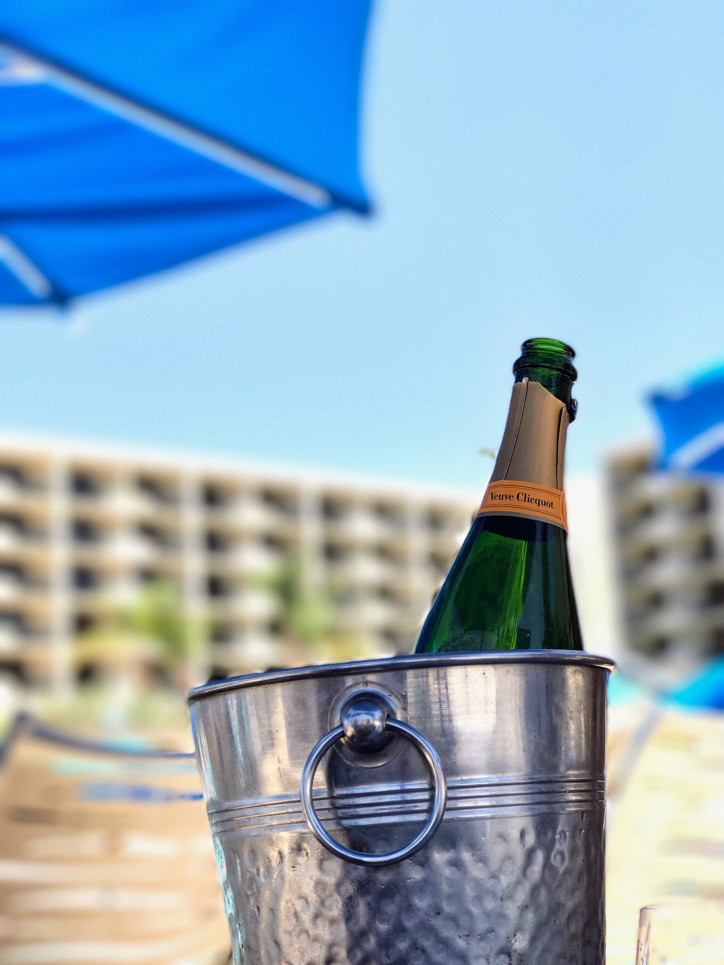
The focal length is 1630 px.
### Quick check: how far is the bucket rim at (x=393, y=664) from the metal ring at (x=390, y=854)?
around 8 cm

### What gripper opening do I need for the metal ring at (x=390, y=854)?
around 6 cm

### real length of the bucket rim at (x=393, y=664)?
around 18 cm

